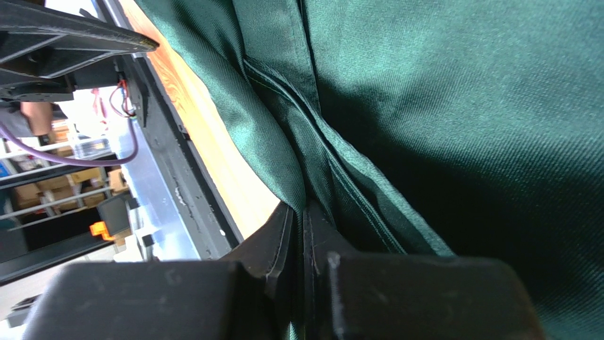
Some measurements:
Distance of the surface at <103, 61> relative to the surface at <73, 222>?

Straight line: 185.3 inches.

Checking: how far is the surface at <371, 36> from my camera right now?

That's 4.1 inches.

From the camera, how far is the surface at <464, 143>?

3.5 inches or so.

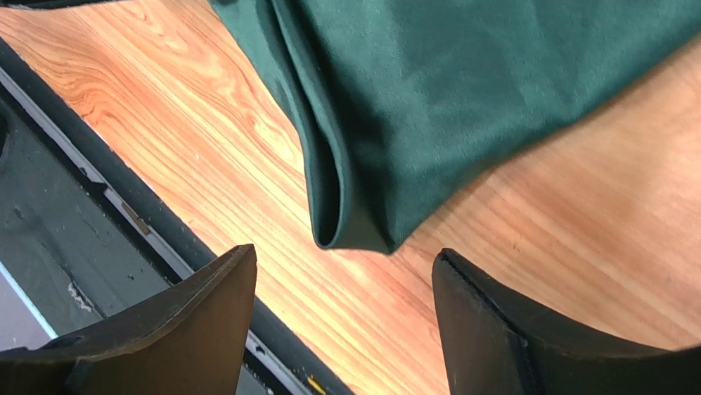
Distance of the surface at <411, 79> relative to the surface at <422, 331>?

Straight line: 4.0 inches.

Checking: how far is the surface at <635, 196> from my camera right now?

That's 5.7 inches.

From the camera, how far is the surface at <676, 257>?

5.6 inches or so.

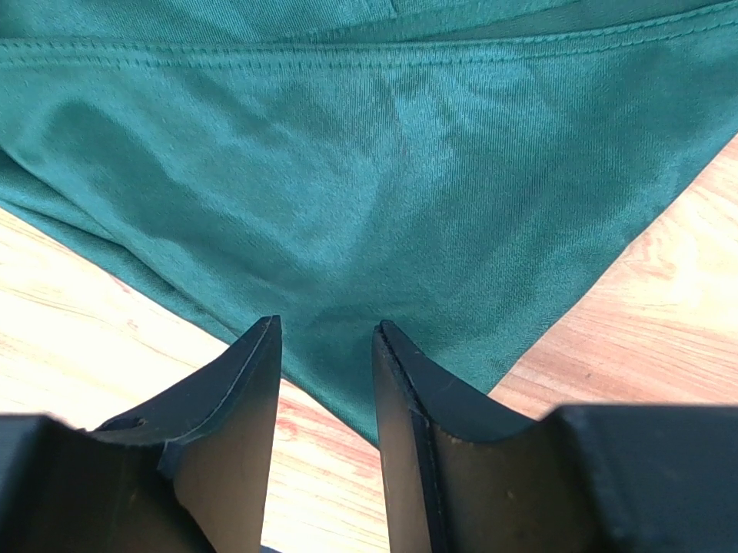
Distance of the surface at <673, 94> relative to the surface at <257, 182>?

Straight line: 5.4 inches.

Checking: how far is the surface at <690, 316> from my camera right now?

That's 7.3 inches.

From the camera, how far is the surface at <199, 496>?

2.5 inches or so.

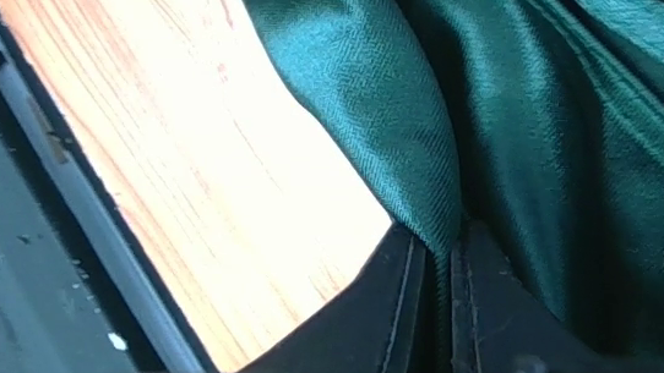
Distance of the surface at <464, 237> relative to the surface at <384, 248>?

Straight line: 0.5 inches.

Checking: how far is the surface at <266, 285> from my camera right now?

That's 8.5 inches.

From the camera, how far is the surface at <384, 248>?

4.9 inches or so.

